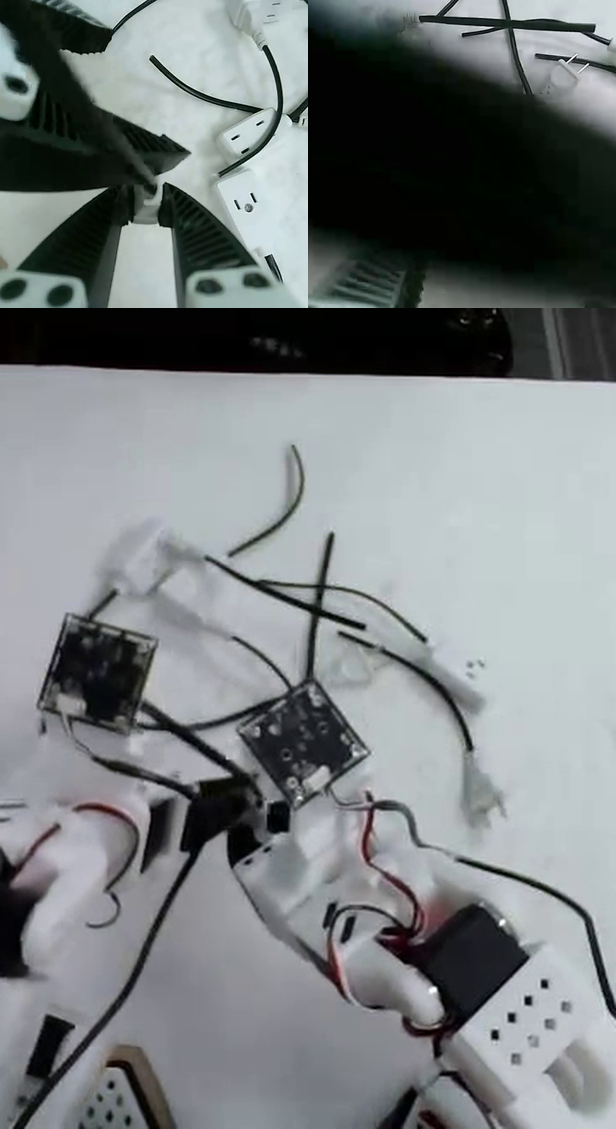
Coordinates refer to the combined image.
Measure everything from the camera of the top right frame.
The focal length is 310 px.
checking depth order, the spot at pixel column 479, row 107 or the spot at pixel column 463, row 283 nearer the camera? The spot at pixel column 463, row 283 is closer.
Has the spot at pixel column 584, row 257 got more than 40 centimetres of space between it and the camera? no
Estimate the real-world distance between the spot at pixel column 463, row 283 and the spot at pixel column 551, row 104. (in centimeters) That's roughly 15.1 centimetres.
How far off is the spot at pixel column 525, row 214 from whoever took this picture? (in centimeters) 20.7 centimetres.
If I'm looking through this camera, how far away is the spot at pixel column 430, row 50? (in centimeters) That's 27.4 centimetres.
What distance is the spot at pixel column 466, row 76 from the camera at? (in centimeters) That's 26.4 centimetres.
